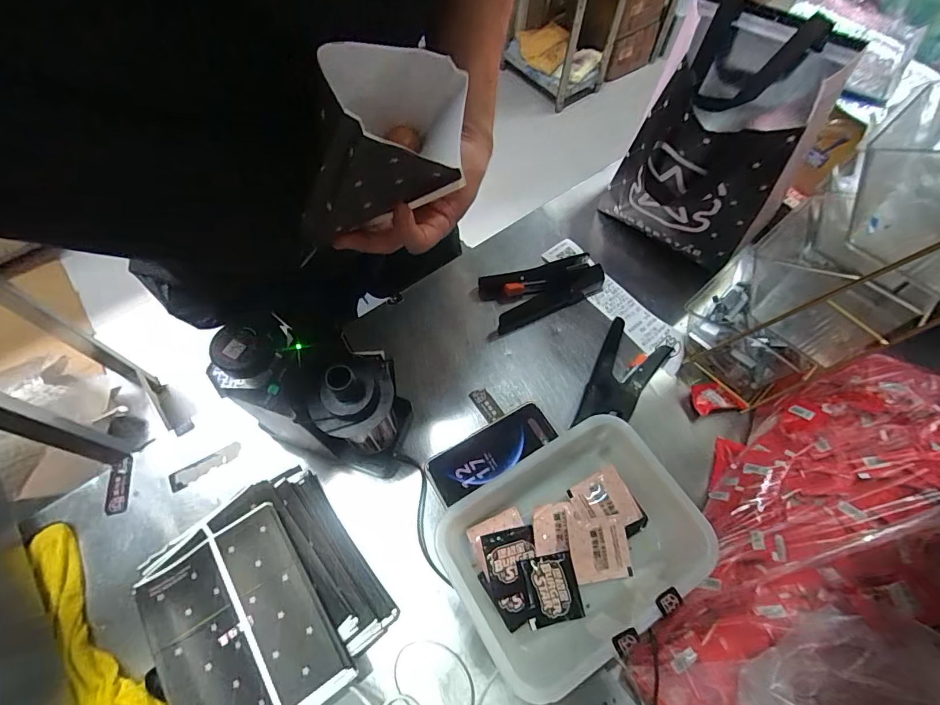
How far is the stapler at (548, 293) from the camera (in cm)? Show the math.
Edge pixels: (481, 300), (590, 255)
True size ≈ 17.2 cm
Size in the image = sqrt((590 - 481)^2 + (300 - 255)^2) = 118 px
Focal length ≈ 440 px
Depth = focal length * true size / size in the image = 440 * 17.2 / 118 = 64.1 cm
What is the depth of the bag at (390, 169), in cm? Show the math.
Edge pixels: (327, 43), (327, 246)
True size ≈ 15.0 cm
Size in the image = 246 - 43 = 203 px
Depth = focal length * true size / size in the image = 440 * 15.0 / 203 = 32.5 cm
